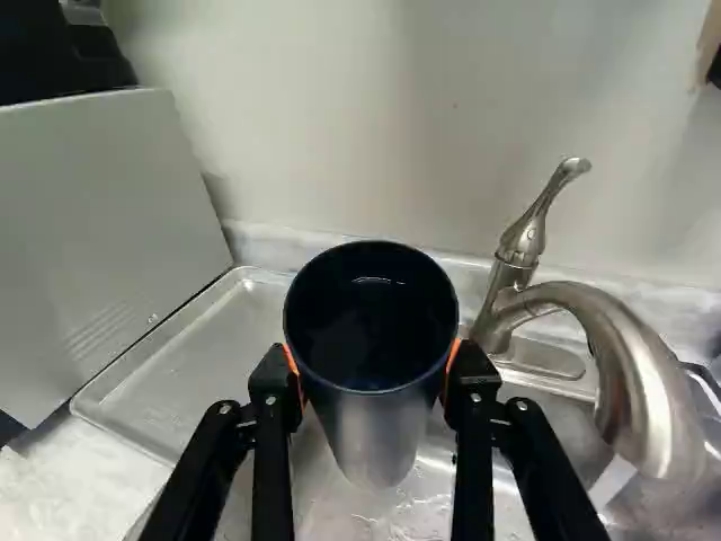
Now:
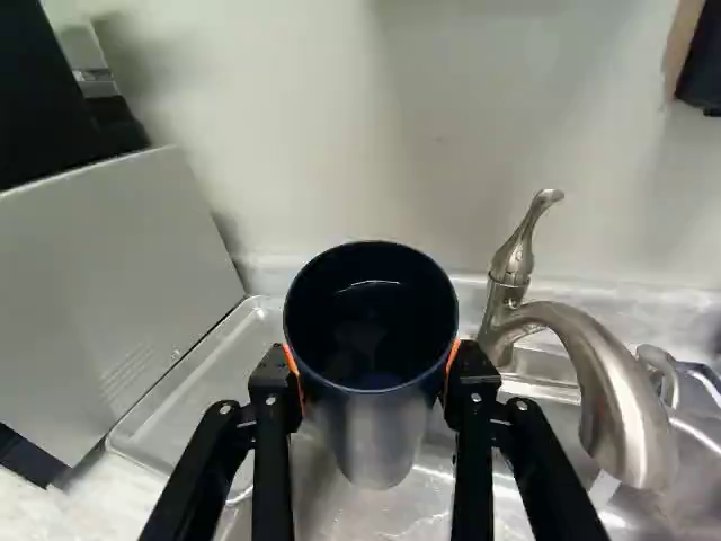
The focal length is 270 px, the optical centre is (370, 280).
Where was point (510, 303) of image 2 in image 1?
[516, 286]
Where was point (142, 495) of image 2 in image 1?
[106, 463]
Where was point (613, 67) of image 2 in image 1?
[647, 40]
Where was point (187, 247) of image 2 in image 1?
[171, 204]
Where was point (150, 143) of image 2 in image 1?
[136, 82]
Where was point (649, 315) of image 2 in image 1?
[651, 311]
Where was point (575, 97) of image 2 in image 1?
[604, 70]
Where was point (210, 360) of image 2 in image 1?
[190, 328]
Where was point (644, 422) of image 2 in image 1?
[671, 408]
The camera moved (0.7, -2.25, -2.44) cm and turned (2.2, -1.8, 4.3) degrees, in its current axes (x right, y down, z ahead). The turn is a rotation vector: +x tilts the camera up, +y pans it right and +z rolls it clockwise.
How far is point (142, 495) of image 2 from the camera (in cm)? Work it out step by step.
In image 1: (106, 463)
Lens distortion: too large to triangulate
Depth by eye ≈ 30.6 cm
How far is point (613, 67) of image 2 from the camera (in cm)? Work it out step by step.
In image 1: (647, 40)
Lens distortion: too large to triangulate
Depth by eye ≈ 28.0 cm
